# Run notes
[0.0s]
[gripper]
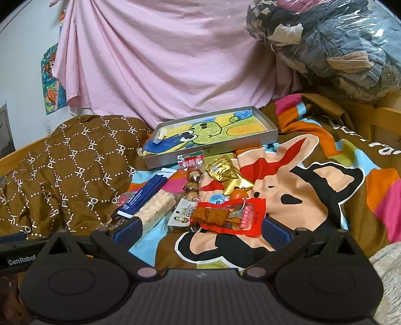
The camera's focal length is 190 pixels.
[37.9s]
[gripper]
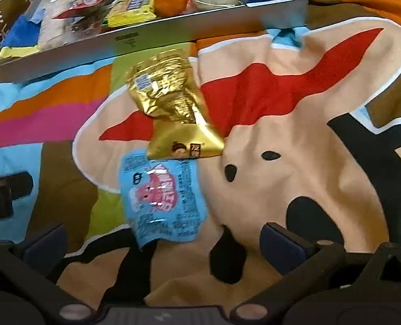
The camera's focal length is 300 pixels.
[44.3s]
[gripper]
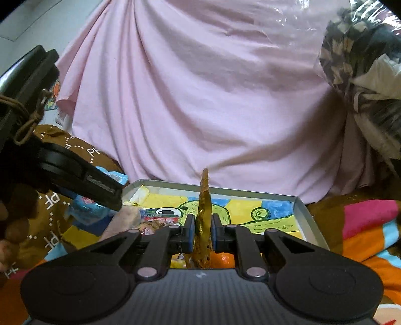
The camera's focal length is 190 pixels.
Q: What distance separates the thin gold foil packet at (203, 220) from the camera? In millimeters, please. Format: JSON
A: {"estimate_mm": 123}
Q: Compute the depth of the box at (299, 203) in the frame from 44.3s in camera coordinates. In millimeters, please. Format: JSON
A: {"estimate_mm": 321}
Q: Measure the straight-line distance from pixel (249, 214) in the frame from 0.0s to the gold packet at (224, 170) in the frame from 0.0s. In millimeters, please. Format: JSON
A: {"estimate_mm": 136}
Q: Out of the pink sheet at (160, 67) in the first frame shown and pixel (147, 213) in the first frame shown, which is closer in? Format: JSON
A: {"estimate": "pixel (147, 213) in the first frame shown"}
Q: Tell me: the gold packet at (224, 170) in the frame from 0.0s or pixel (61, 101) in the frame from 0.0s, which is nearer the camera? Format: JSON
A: {"estimate": "gold packet at (224, 170) in the frame from 0.0s"}
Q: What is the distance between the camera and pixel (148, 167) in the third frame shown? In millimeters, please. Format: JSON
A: {"estimate_mm": 412}
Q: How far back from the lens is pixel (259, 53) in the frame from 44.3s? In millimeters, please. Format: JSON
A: {"estimate_mm": 383}
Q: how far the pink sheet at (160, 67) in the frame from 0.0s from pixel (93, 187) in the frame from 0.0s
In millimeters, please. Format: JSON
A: {"estimate_mm": 481}
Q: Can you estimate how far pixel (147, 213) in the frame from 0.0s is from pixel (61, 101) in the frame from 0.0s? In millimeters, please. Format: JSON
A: {"estimate_mm": 816}
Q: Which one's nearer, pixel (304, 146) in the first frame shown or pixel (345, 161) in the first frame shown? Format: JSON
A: {"estimate": "pixel (345, 161) in the first frame shown"}
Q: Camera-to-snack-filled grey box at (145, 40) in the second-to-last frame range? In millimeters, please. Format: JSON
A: {"estimate_mm": 272}
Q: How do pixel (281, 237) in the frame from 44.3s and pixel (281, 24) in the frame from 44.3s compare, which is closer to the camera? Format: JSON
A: {"estimate": "pixel (281, 237) in the frame from 44.3s"}
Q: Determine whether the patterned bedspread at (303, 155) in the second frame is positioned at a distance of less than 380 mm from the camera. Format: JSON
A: {"estimate": true}
